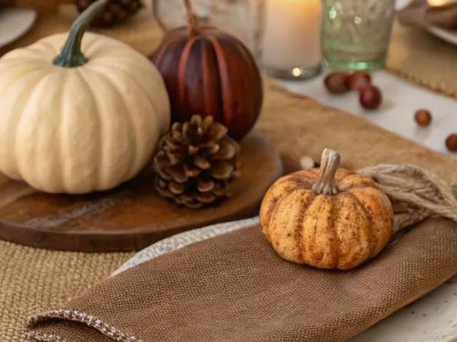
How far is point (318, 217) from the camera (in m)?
0.70
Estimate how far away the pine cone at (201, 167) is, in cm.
83.0
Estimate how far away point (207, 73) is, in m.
0.89
